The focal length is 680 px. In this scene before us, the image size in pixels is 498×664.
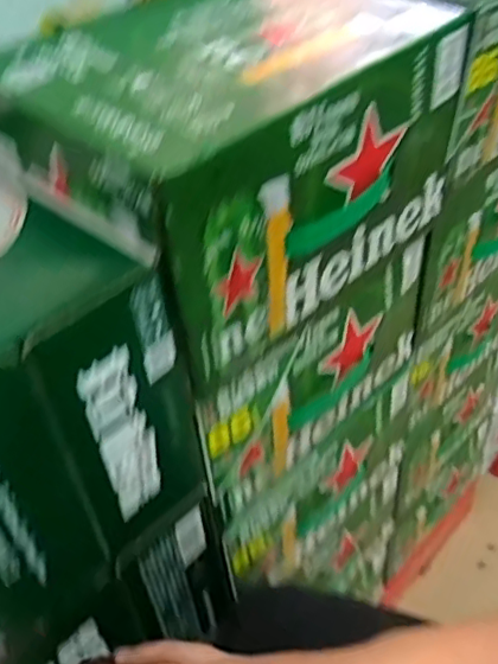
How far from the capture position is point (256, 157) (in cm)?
35.8

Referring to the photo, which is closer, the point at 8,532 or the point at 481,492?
the point at 8,532

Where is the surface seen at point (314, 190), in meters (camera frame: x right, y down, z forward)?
(0.040, -0.086, 0.409)

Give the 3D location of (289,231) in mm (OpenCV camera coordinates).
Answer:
(25, -61, 414)

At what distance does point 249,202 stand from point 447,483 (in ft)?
2.763

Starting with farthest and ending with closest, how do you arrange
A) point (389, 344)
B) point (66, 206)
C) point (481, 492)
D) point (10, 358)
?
point (481, 492) > point (389, 344) > point (66, 206) > point (10, 358)

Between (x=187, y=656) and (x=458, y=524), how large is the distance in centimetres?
100.4

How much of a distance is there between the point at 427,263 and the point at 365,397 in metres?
0.142

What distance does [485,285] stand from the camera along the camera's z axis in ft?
2.605

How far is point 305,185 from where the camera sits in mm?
401

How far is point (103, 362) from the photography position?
1.185ft

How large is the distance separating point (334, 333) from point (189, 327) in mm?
176

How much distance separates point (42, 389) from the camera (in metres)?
0.332

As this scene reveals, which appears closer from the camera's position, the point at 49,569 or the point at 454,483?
the point at 49,569

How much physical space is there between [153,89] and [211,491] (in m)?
0.289

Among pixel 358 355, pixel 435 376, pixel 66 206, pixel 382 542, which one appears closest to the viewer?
pixel 66 206

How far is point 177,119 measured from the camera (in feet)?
1.208

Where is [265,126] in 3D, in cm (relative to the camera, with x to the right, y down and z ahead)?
(0.8, -10.7, 35.1)

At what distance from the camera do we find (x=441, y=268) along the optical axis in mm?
664

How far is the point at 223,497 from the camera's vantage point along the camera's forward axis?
54.0cm

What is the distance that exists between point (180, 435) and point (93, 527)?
0.082m

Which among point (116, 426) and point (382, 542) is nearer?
point (116, 426)

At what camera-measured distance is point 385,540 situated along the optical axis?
3.061 feet
